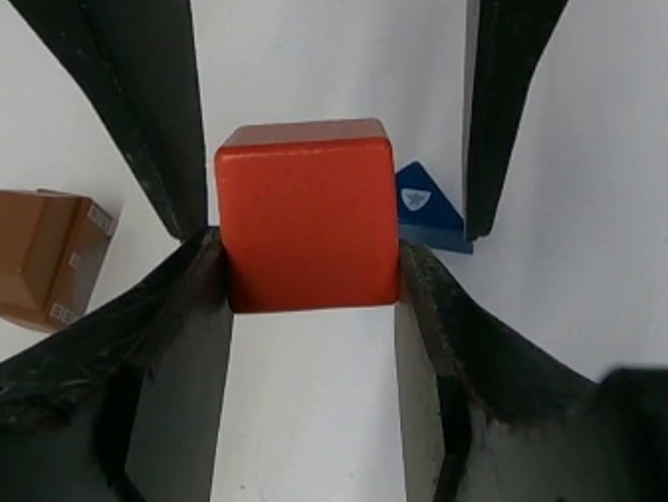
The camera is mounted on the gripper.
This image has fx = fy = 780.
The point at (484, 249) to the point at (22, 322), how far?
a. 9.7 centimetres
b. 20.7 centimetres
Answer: b.
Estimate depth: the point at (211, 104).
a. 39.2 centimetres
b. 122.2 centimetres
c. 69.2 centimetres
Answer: a.
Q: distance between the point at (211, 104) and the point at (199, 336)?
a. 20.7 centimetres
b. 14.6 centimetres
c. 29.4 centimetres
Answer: c.
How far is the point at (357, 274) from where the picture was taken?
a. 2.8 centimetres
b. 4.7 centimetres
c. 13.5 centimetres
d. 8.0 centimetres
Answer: c.
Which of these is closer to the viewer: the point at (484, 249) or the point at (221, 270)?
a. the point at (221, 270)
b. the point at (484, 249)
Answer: a.
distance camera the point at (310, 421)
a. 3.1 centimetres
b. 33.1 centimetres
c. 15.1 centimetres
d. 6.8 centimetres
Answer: b.
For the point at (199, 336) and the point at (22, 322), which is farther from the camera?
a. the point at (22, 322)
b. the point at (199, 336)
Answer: a.
